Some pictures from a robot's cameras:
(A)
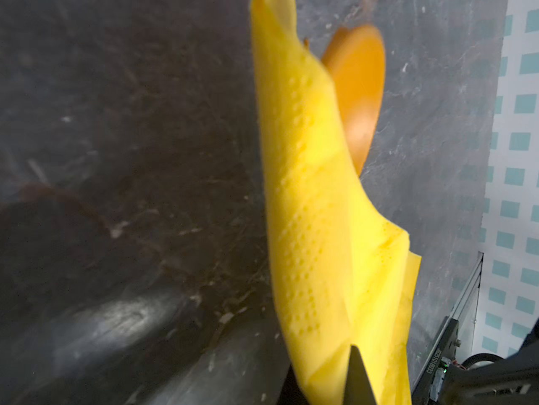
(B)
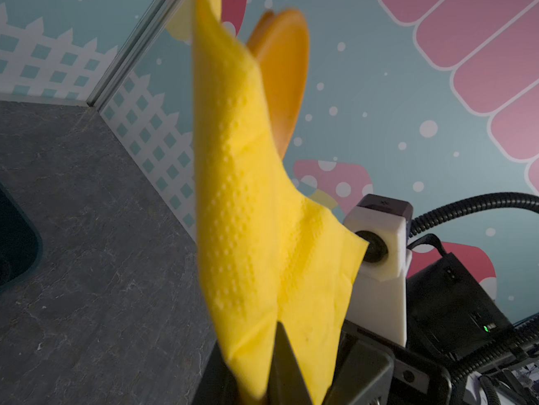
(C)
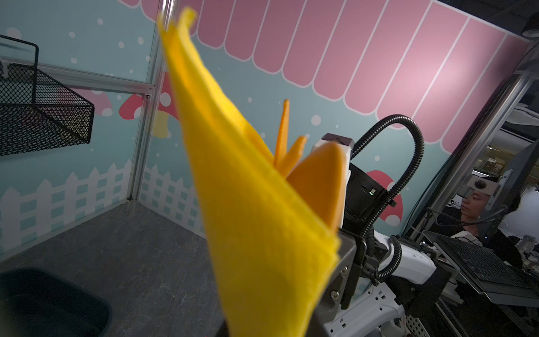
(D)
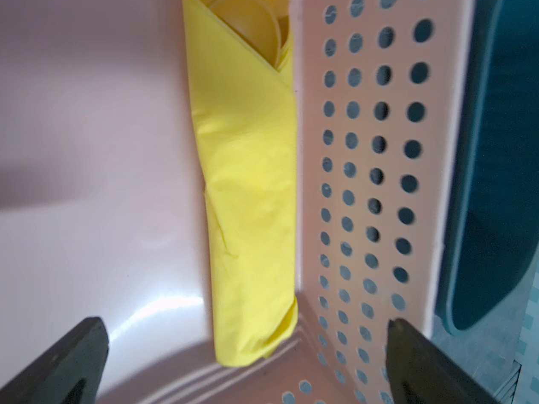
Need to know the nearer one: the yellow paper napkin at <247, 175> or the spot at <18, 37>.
The spot at <18, 37>
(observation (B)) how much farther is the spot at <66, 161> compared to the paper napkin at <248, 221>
About 455 millimeters
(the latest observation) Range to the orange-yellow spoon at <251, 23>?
About 118 millimeters
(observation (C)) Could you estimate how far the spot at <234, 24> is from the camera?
About 600 millimeters
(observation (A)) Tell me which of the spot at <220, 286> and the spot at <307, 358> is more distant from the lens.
The spot at <220, 286>
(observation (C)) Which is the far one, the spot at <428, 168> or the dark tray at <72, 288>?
The spot at <428, 168>
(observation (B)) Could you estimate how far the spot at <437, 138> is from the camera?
About 562 millimeters
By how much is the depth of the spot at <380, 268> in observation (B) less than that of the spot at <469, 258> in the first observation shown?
261 millimeters
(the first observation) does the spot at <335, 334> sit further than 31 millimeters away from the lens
Yes
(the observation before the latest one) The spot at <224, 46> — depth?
About 621 millimeters
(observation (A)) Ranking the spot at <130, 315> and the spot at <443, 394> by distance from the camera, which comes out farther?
The spot at <443, 394>
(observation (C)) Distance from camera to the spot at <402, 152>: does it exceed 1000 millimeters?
No
